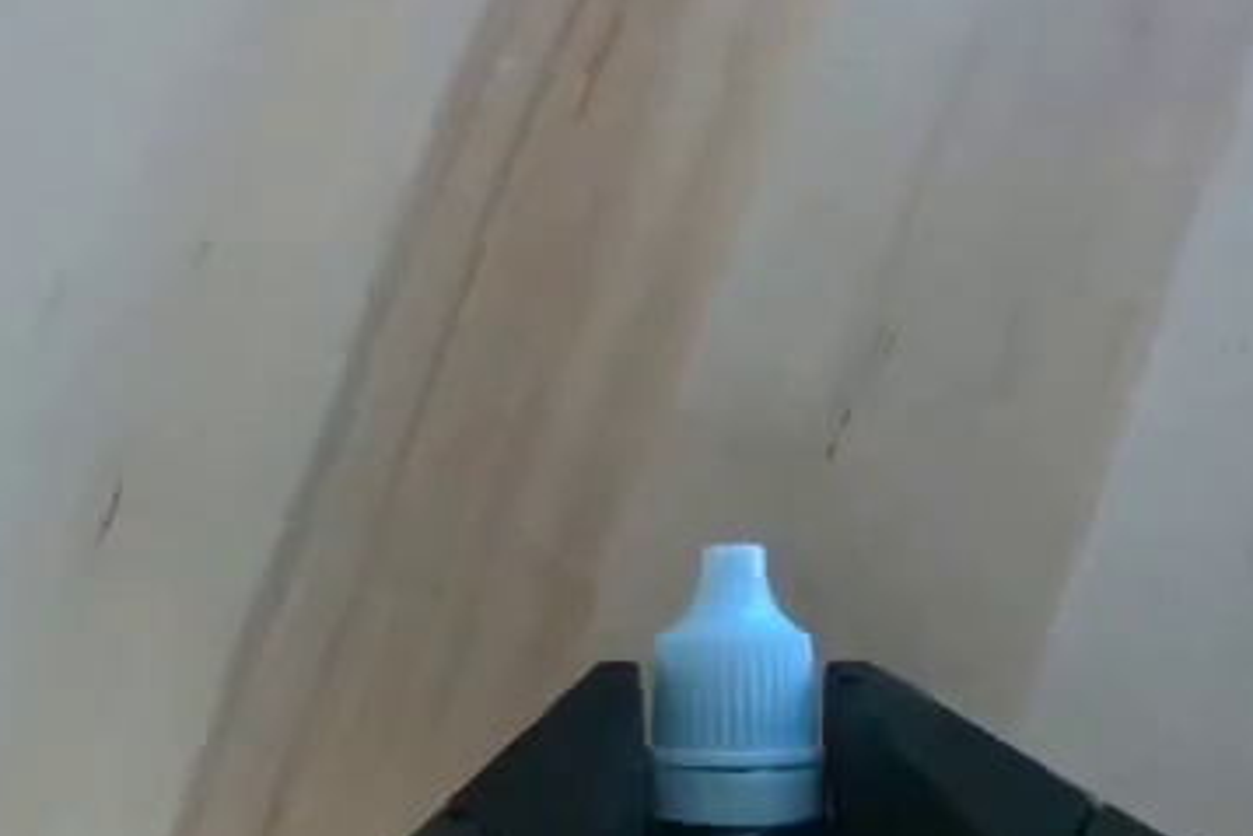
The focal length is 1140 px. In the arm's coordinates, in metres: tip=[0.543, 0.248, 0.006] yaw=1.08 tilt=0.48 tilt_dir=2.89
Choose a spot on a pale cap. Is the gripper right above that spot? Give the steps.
Pale cap: at (729, 778)
Spot straight below the gripper: (758, 724)
Gap right in the image ≈ -0.002 m
Gap up in the image ≈ -0.003 m
Image right, in the arm's axes = (cos(yaw), sin(yaw)) = (cos(1.08), sin(1.08)) = (0.471, 0.882)
Image up, in the arm's axes = (-sin(yaw), cos(yaw)) = (-0.882, 0.471)
Move = gap right × image right + gap up × image up = -0.002 × (0.471, 0.882) + (-0.003) × (-0.882, 0.471) = (0.002, -0.003) m
Goal = tip + move = (0.543, 0.248) + (0.002, -0.003) = (0.545, 0.245) m
Distance to move = √(0.002² + (-0.003)²) = 0.004 m
Lined up (within 0.02 m)? 0.004 < 0.02, so yes
